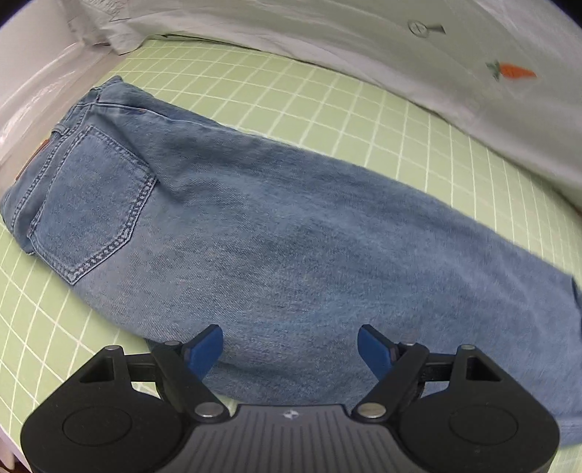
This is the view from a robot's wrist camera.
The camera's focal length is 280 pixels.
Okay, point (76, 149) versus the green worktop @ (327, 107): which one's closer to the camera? point (76, 149)
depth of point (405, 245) 21.9 centimetres
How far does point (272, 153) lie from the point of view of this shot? 22.1 centimetres
